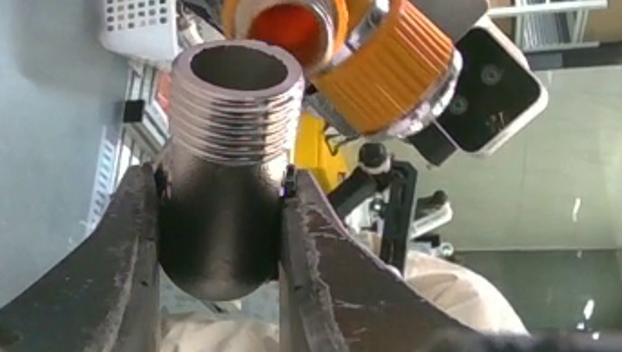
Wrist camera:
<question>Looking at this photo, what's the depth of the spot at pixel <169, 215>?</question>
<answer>About 5 inches from the camera.</answer>
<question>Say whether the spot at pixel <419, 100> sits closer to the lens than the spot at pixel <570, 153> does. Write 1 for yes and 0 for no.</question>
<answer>1</answer>
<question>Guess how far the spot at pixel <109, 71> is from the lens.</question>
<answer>I'd estimate 35 inches.</answer>
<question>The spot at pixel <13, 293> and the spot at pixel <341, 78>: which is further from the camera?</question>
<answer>I think the spot at pixel <13, 293>.</answer>
